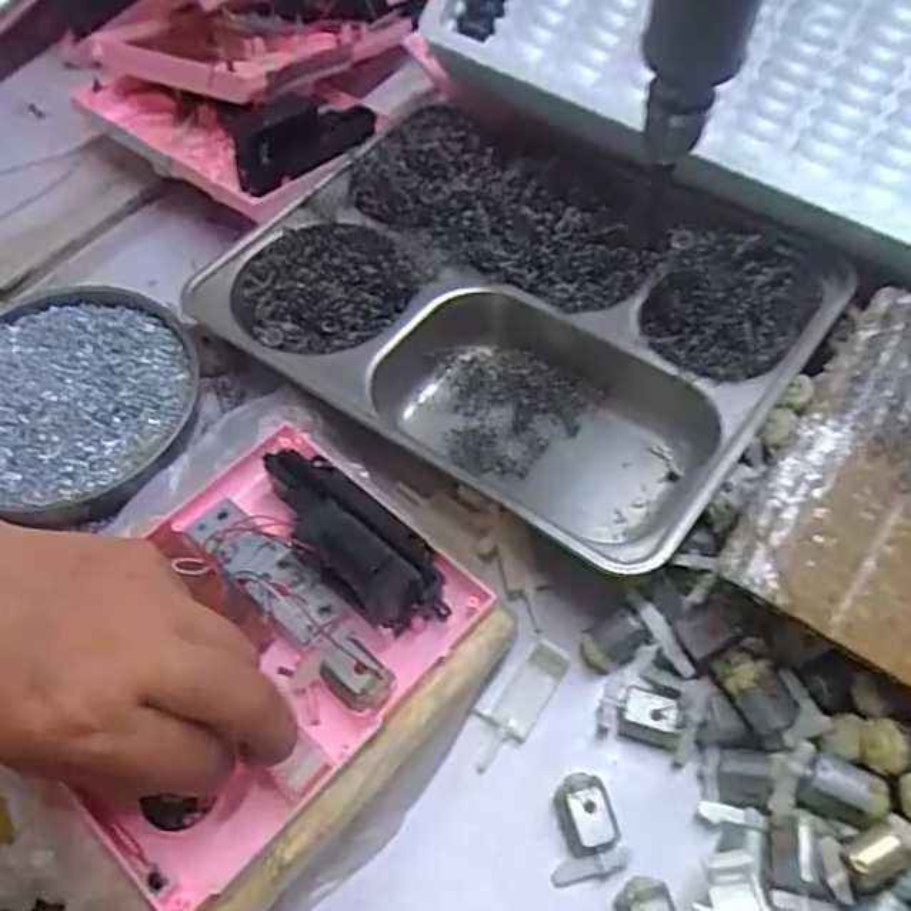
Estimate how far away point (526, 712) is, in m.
0.339
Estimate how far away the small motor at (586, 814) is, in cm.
32.0
